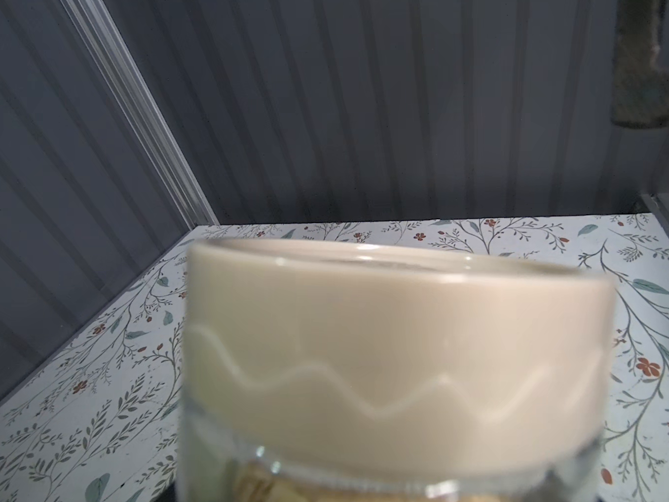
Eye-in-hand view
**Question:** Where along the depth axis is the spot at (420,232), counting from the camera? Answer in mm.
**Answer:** 458 millimetres

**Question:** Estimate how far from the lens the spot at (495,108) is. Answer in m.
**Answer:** 0.403 metres

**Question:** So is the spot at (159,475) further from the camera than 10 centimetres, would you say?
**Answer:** yes

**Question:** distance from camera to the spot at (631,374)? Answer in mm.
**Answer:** 234 millimetres

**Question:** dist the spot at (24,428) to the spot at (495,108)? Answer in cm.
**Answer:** 61.3 centimetres

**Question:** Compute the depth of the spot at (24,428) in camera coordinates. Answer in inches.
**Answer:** 14.5 inches

